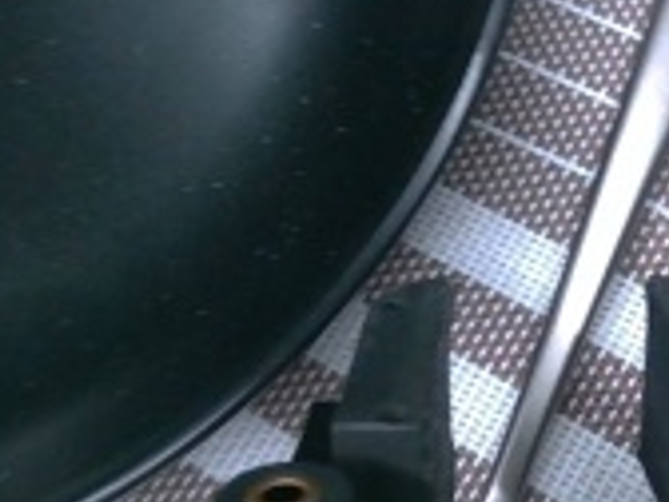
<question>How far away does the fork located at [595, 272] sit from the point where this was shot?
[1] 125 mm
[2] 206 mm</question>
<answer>1</answer>
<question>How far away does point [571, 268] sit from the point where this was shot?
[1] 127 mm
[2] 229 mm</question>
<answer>1</answer>
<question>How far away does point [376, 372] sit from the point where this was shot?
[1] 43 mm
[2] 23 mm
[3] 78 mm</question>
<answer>3</answer>
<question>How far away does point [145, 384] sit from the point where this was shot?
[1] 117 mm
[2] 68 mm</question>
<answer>1</answer>
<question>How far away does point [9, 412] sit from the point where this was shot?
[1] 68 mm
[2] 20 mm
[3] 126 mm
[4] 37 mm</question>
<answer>3</answer>
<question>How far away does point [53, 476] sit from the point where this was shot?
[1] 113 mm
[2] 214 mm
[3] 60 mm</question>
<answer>1</answer>
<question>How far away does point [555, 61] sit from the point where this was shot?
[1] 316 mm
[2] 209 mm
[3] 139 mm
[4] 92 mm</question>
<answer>3</answer>
